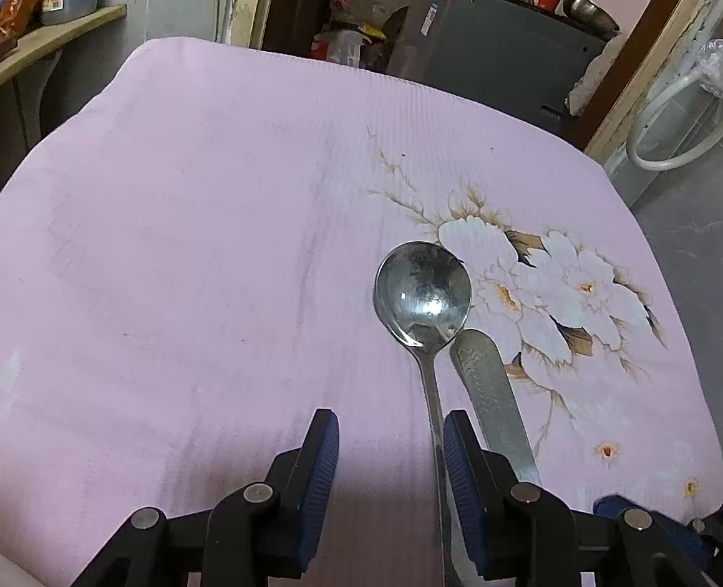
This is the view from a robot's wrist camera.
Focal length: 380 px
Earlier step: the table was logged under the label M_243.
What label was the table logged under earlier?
The table was logged under the label M_243.

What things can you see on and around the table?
I can see a round spoon, another utensil with a flat patterned handle, a pink flowered table covering, and black gripper fingers.

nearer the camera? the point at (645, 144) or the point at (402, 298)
The point at (402, 298)

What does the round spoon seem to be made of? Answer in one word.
Metal

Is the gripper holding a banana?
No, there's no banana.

